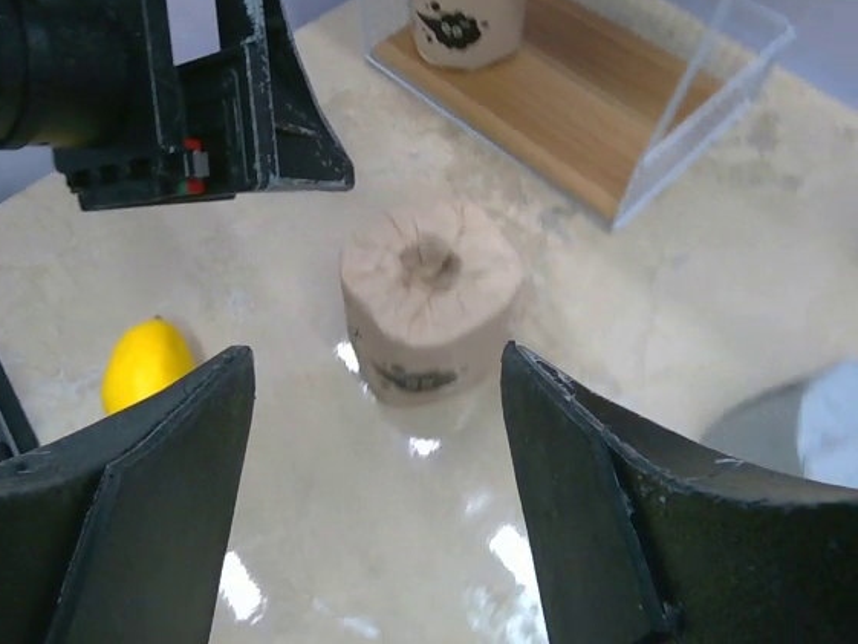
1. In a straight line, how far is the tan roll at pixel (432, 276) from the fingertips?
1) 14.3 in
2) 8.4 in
2
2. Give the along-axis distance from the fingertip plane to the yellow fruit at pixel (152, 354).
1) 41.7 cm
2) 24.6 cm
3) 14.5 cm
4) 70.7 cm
3
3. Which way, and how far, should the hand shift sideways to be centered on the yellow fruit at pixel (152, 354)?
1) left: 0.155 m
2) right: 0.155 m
1
